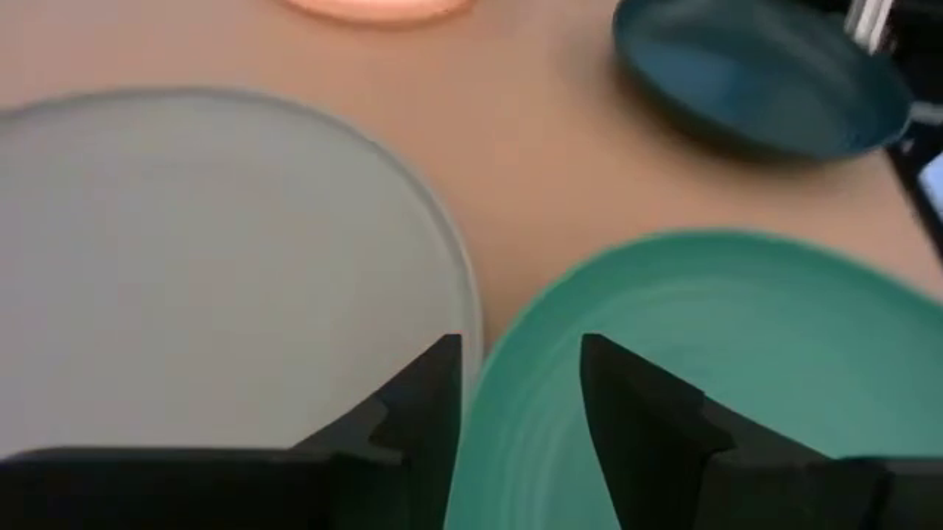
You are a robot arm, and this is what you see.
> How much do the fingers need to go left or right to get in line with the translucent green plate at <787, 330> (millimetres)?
Right 131 mm.
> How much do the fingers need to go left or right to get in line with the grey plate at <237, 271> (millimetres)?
Left 108 mm.
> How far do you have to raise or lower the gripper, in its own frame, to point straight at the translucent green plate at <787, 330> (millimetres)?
Down 44 mm.
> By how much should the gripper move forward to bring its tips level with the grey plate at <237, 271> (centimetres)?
8.6 cm.
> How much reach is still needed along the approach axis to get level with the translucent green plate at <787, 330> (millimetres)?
97 mm.
